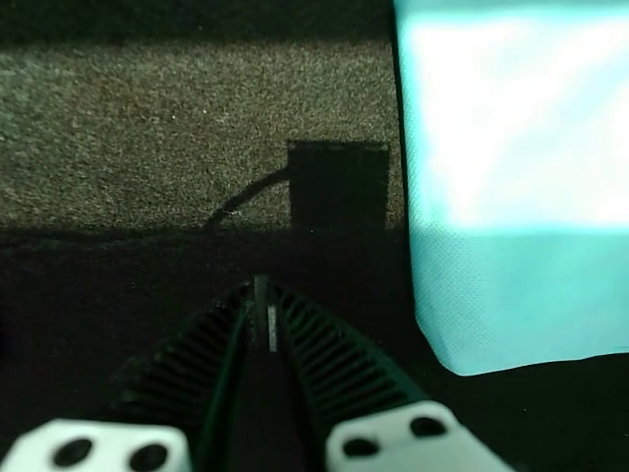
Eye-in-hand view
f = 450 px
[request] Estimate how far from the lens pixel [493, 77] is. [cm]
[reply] 15.0 cm
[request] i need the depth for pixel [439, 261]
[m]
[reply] 0.184 m
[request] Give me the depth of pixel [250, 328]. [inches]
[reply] 4.7 in
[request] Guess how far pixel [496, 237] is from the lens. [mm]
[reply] 176 mm
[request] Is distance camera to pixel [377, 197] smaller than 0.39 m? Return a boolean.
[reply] true
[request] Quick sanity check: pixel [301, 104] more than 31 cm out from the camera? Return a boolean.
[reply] false
